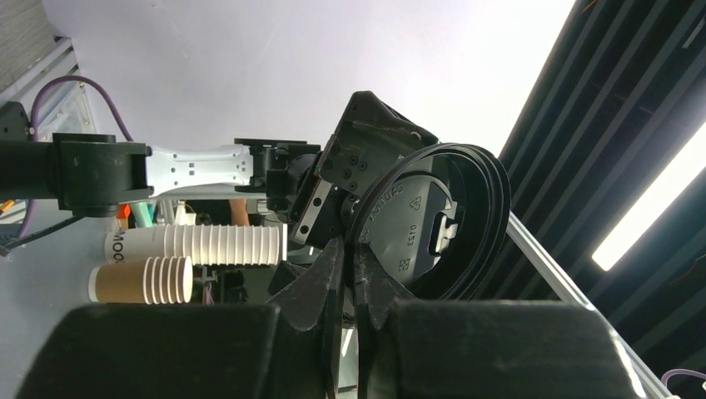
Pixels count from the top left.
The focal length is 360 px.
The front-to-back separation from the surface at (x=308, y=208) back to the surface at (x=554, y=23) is 45.2 cm.
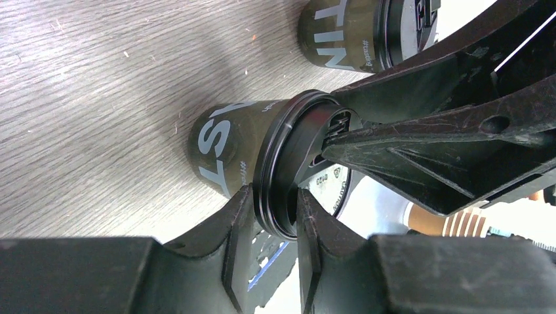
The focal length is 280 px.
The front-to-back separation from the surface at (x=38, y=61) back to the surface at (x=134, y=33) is 3.0 cm.
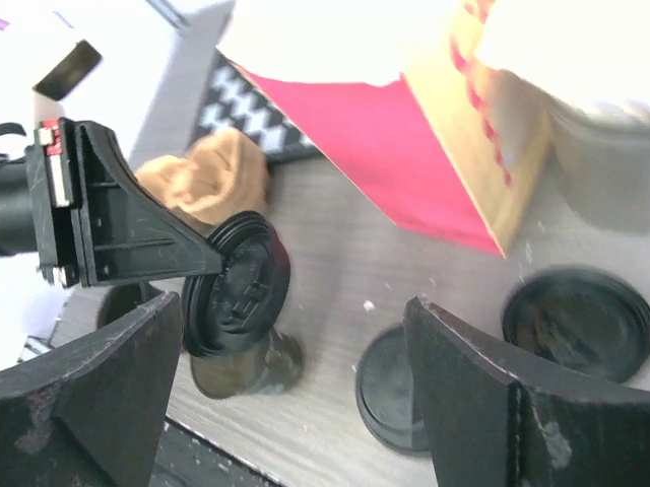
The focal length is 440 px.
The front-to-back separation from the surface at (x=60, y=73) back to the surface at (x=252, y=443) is 21.2 cm.
